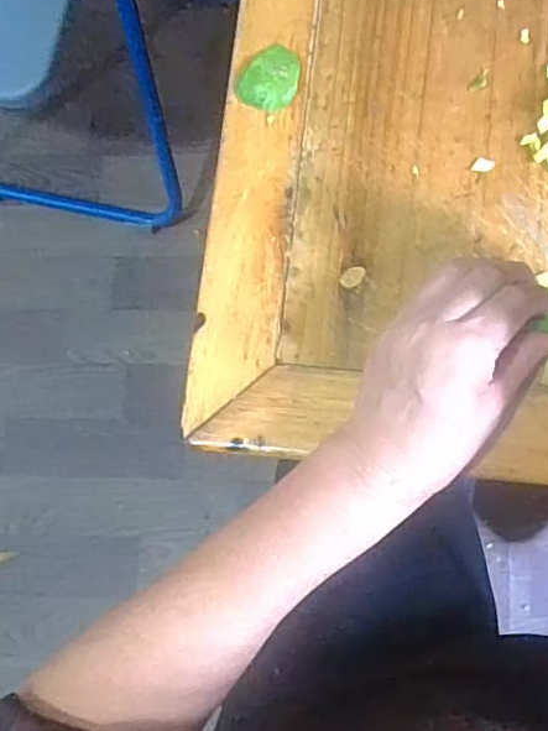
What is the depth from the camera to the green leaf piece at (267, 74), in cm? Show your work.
Opposite edges: (271, 45), (271, 112)
Actual size across the view ≈ 4.2 cm
Size in pixels = 112 - 45 = 67 px
Focal length ≈ 690 px
Depth = focal length · actual size / size in pixels = 690 · 4.2 / 67 = 43.3 cm
